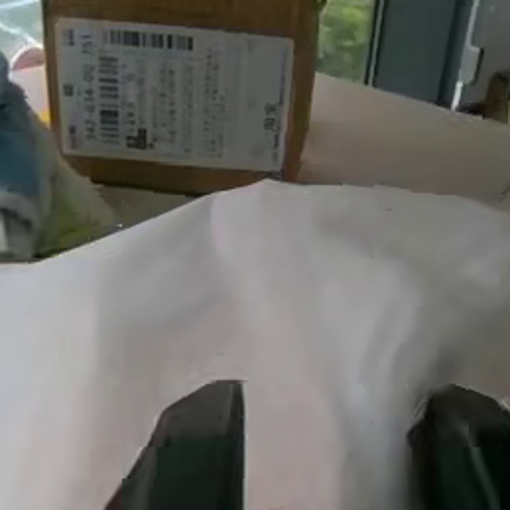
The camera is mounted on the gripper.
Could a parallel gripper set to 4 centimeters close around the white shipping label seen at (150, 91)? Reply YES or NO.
NO.
